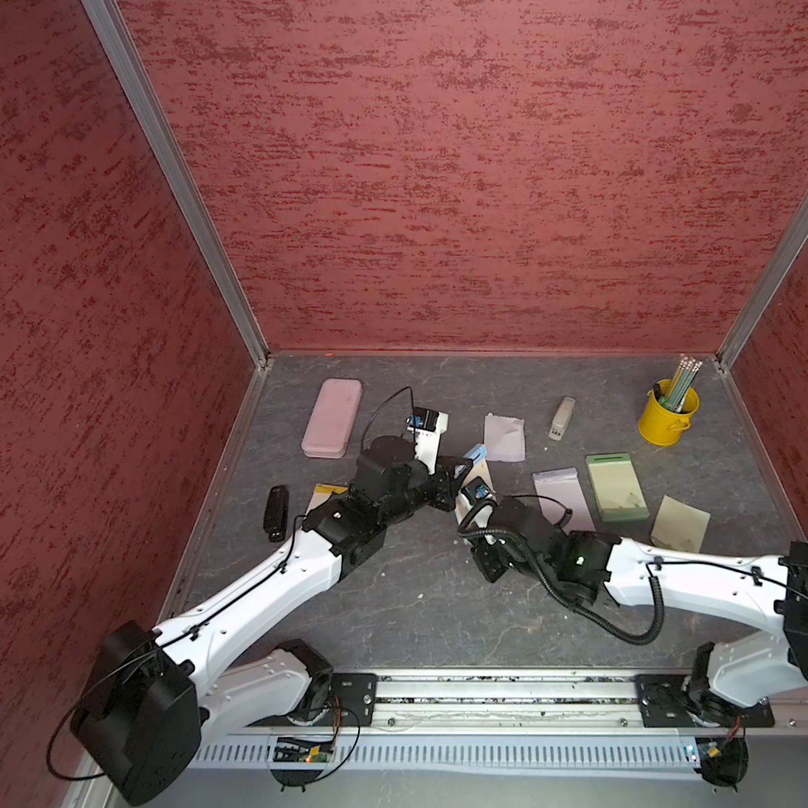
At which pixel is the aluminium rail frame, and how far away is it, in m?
(445, 739), 0.736 m
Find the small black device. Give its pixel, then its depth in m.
(279, 499), 0.941 m
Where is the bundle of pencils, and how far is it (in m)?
(686, 369), 0.979 m
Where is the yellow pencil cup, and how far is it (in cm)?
(660, 425), 101.8 cm
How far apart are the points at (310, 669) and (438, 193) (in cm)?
82.1
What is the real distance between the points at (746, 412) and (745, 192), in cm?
51.7
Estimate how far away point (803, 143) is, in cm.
87.3
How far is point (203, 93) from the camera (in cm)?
81.0
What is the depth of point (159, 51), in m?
0.77
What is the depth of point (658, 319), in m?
1.18
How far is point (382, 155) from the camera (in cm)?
87.6
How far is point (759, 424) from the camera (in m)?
1.15
